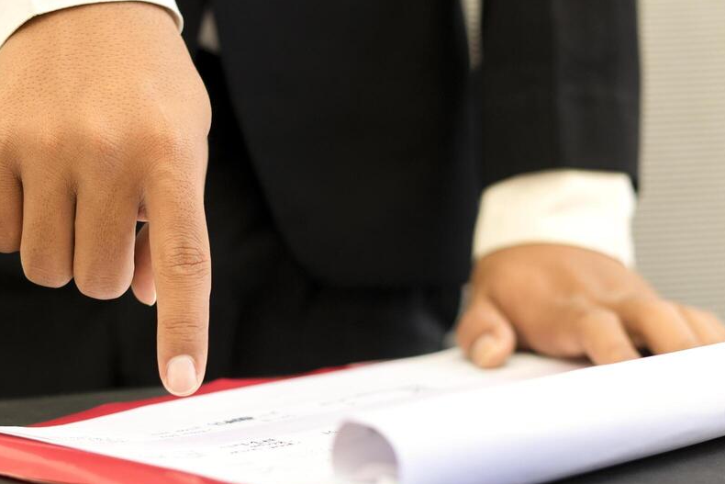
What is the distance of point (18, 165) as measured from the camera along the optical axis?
46 cm

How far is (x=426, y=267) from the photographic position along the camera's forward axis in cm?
91

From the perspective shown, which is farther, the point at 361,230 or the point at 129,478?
the point at 361,230

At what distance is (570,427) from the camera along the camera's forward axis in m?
0.37

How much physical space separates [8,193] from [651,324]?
1.28 ft

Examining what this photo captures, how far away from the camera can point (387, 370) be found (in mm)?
613

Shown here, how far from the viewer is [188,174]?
45 centimetres

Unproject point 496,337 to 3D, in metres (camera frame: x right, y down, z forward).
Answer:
(0.09, 0.07, 0.67)

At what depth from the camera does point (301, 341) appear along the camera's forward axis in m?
0.92

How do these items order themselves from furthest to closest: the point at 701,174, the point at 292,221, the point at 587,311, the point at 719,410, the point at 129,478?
the point at 701,174 → the point at 292,221 → the point at 587,311 → the point at 719,410 → the point at 129,478

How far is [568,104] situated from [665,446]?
43 centimetres

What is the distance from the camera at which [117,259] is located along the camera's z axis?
47 cm

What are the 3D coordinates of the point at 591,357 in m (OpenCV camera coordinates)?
(0.15, 0.07, 0.62)

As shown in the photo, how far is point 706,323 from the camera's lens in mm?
620

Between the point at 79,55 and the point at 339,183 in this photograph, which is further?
the point at 339,183

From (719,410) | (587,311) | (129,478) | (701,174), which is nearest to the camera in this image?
(129,478)

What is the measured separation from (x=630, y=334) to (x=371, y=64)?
0.36 m

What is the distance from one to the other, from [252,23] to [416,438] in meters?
0.54

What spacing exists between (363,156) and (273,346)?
20cm

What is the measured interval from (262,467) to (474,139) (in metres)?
0.65

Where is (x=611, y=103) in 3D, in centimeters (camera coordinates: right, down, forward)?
(20, -11, 81)

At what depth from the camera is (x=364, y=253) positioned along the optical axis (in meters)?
0.86

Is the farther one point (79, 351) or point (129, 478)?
point (79, 351)
